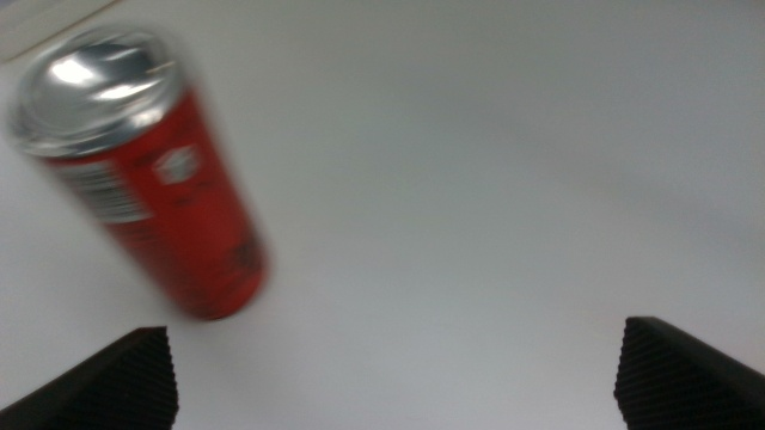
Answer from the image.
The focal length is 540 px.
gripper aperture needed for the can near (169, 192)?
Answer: ~58 mm.
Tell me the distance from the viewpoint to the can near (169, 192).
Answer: ~208 mm.
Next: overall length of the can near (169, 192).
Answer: ~137 mm.
